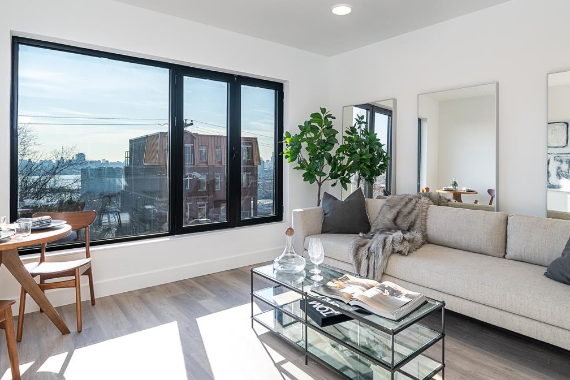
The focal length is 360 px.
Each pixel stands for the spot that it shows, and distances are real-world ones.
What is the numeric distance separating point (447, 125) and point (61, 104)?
11.7ft

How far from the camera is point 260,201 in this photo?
449 centimetres

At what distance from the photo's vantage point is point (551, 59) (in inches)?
109

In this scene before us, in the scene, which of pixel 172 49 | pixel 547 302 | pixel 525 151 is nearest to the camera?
pixel 547 302

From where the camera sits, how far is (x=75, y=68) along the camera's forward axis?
3.17 m

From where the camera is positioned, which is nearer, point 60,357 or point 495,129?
point 60,357

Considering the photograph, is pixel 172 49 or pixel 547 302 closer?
pixel 547 302

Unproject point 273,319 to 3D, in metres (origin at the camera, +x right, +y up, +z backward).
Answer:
(-0.08, -0.92, -2.65)

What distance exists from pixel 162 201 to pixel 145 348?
63.6 inches

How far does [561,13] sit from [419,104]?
1386 millimetres

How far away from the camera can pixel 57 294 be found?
309 centimetres

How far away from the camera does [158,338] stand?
256 cm

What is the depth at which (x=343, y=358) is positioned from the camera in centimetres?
214

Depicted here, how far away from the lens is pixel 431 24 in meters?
3.48

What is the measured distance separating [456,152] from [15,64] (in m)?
3.93

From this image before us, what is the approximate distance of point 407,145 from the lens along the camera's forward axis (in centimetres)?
390

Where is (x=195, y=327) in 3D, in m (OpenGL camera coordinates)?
(-0.64, -0.98, -2.71)

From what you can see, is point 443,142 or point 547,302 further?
point 443,142

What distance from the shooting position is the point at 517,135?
9.88 feet

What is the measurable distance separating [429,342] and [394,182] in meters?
2.36

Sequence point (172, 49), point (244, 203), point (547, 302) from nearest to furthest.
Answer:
point (547, 302) < point (172, 49) < point (244, 203)

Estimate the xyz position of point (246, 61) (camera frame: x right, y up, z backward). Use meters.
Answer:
(-0.44, 1.50, -4.03)

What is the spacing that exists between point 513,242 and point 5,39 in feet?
13.8
